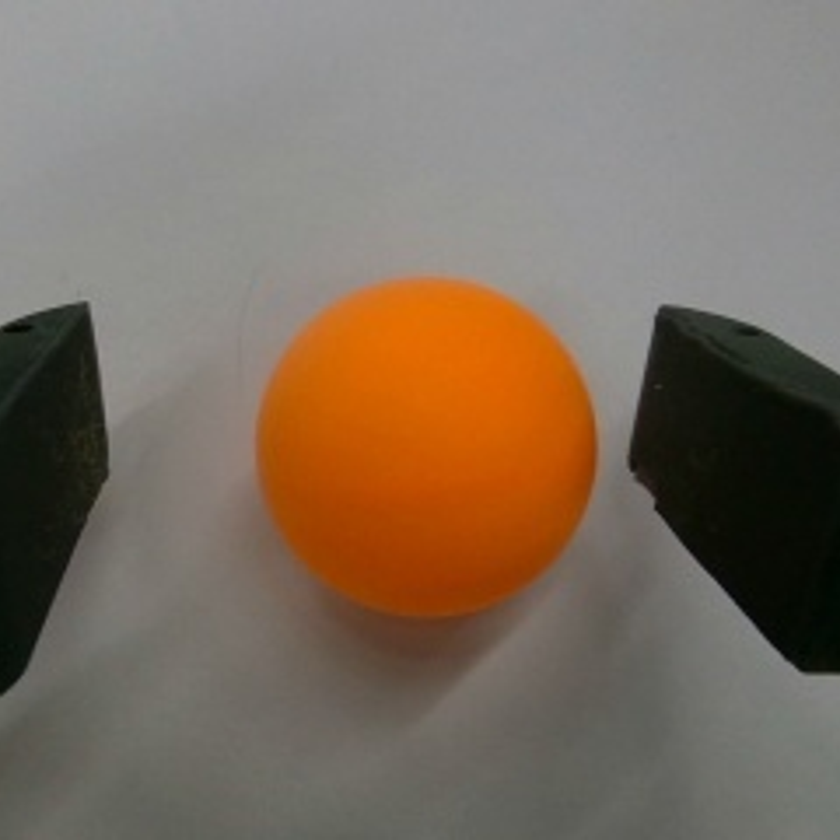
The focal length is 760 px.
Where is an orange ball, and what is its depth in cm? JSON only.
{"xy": [428, 418], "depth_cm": 7.6}
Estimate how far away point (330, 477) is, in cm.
7.8
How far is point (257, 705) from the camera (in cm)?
9.6
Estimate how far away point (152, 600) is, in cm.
10.0
